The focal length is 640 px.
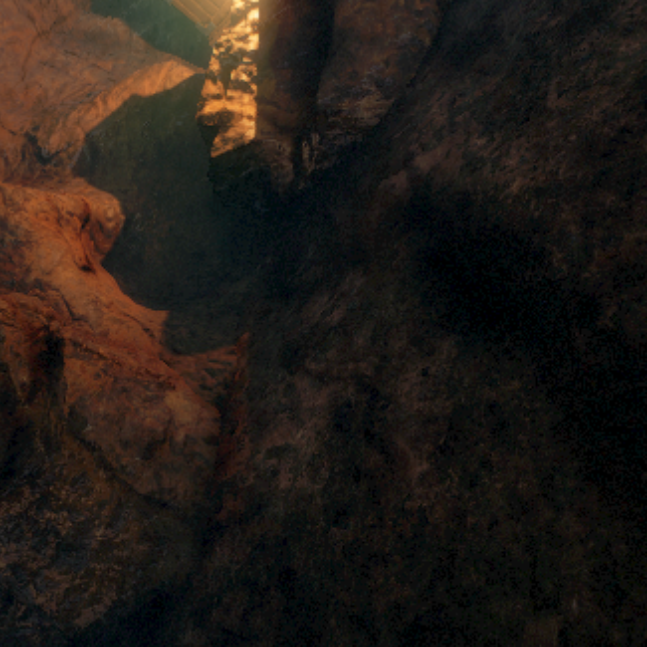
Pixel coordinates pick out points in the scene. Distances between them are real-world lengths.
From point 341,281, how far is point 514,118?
5.02ft

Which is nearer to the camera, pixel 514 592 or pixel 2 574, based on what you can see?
pixel 514 592

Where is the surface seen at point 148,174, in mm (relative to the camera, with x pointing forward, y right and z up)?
(7324, -2056, 1704)

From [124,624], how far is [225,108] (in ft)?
14.8

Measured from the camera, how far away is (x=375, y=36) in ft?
18.9

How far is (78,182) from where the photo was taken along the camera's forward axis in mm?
7176

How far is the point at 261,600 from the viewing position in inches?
142

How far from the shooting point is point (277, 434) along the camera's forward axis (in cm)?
425

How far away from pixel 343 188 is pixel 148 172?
2885mm

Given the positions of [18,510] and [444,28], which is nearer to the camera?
[18,510]

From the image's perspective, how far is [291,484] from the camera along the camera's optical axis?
393 cm

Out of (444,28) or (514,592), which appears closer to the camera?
(514,592)

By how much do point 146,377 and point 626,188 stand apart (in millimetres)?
3238

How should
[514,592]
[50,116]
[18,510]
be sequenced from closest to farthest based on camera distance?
[514,592] → [18,510] → [50,116]

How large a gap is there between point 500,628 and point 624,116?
254cm

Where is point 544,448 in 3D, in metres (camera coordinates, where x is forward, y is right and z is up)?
(2.91, 0.95, -0.56)

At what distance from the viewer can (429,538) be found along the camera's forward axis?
3.09 m

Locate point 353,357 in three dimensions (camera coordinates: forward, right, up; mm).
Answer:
(4211, 172, -237)

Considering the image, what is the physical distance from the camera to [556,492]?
2.76 m

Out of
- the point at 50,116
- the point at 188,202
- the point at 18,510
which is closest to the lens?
the point at 18,510

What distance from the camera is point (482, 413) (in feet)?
10.7

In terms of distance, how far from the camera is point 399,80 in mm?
5620

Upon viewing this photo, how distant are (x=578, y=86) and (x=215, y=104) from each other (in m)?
3.46
